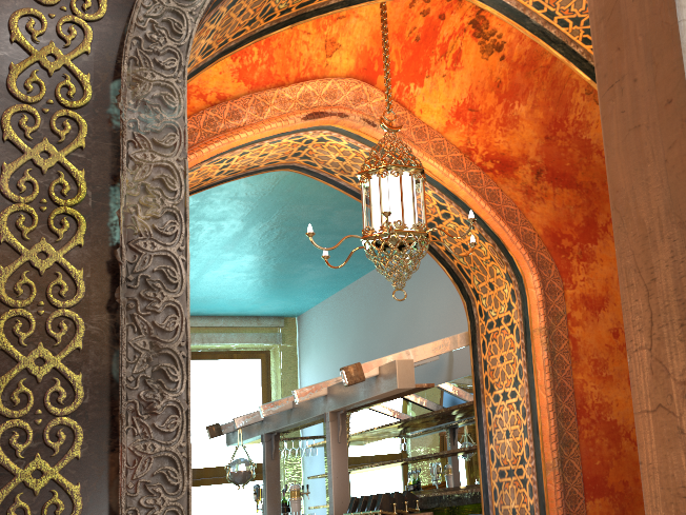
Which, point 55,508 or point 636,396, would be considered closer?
point 636,396

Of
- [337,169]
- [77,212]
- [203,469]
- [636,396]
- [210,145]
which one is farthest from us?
[203,469]

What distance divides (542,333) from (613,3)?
6023 millimetres

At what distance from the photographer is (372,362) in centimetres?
835

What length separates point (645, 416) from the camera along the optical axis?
1.58 metres

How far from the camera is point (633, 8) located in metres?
1.68

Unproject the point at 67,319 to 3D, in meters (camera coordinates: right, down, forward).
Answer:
(-0.85, 0.20, 3.17)

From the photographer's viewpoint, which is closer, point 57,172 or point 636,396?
point 636,396

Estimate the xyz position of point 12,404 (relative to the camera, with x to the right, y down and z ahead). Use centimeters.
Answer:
(-97, 46, 305)

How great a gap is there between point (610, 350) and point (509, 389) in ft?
3.23

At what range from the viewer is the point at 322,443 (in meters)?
12.7

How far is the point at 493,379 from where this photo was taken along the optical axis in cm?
819

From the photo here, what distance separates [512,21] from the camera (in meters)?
5.66

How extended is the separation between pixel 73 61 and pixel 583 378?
550 centimetres

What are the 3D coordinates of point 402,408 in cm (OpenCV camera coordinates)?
(78, 187, 1121)

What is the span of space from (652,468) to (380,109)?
6.11 m

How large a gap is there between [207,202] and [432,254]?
2.32 meters

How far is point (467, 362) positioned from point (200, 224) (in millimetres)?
3214

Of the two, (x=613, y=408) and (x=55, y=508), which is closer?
(x=55, y=508)

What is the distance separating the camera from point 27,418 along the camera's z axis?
10.0ft

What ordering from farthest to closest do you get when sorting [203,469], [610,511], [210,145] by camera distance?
1. [203,469]
2. [610,511]
3. [210,145]

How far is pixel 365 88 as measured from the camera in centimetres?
736

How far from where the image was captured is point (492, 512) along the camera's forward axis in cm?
806
